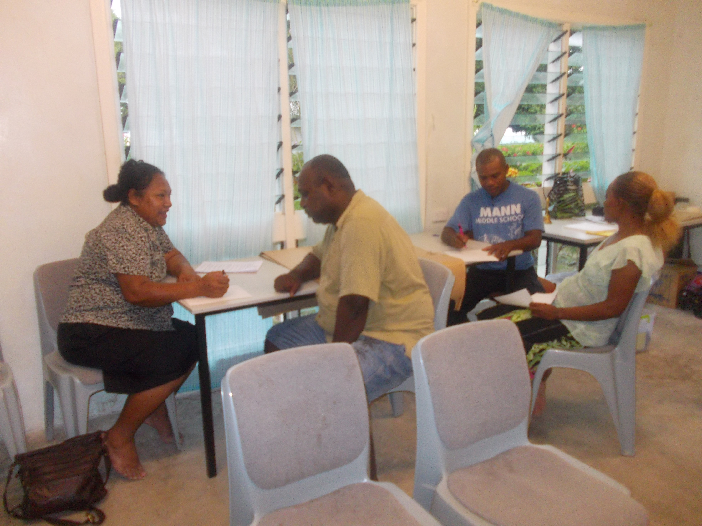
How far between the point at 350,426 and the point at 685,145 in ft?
15.1

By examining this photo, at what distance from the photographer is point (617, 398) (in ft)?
7.38

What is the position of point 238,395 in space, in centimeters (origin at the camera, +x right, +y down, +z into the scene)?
(-28, 32, 124)

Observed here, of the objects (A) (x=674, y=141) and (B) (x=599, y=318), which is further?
(A) (x=674, y=141)

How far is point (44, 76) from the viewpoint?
7.73ft

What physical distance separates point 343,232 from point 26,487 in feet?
4.99

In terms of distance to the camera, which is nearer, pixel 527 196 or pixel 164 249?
pixel 164 249

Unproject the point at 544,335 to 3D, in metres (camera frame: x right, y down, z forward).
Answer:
(0.88, 0.33, 2.30)

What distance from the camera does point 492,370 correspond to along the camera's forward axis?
59.4 inches

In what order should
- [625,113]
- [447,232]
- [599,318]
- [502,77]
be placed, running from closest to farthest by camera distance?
[599,318], [447,232], [502,77], [625,113]

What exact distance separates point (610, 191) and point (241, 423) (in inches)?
71.2

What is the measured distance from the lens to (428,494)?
1445mm

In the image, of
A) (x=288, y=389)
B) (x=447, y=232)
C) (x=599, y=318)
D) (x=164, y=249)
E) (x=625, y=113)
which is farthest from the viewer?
(x=625, y=113)

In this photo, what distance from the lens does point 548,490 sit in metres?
1.35

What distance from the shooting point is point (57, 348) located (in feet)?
7.55

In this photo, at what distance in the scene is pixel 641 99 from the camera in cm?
447

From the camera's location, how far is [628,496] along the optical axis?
51.8 inches

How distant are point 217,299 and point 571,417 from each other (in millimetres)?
1893

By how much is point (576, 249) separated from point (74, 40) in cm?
412

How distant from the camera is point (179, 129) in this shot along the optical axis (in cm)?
265

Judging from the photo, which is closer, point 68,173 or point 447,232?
point 68,173

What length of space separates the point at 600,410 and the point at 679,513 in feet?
2.67

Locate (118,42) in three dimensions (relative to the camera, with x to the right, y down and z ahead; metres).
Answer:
(-1.15, -1.10, 2.51)
